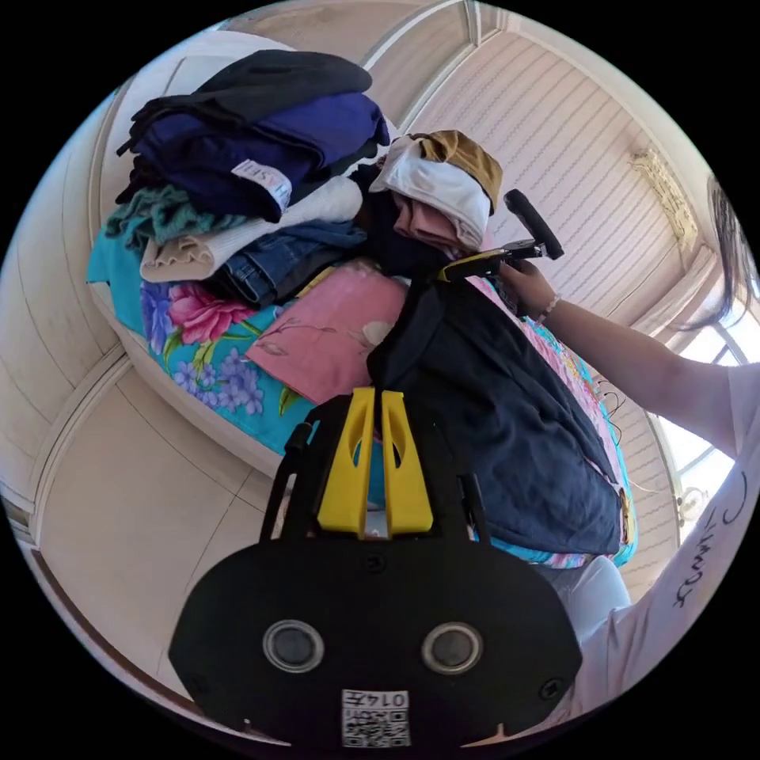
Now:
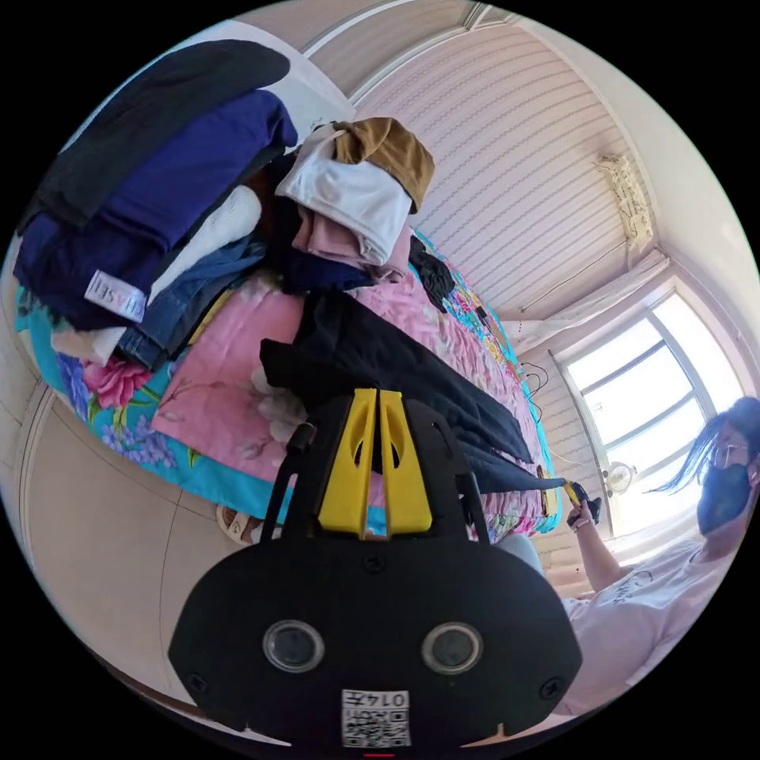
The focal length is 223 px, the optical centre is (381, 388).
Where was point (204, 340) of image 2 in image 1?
[314, 293]
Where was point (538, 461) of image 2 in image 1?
[621, 483]
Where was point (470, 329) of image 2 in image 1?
[548, 343]
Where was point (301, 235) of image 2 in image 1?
[402, 219]
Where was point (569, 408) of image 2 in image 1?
[646, 432]
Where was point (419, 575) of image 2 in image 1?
on the gripper
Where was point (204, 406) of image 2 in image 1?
[311, 346]
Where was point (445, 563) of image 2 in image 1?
on the gripper
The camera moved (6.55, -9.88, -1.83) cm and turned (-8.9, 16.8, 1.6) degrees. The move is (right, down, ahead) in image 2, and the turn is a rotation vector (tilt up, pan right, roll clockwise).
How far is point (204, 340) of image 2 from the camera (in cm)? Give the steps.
In image 1: (314, 293)
Lens distortion: too large to triangulate
Depth by eye: about 23.4 cm
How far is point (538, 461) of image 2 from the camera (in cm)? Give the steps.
In image 1: (621, 483)
Lens distortion: too large to triangulate
Depth by eye: about 101.0 cm
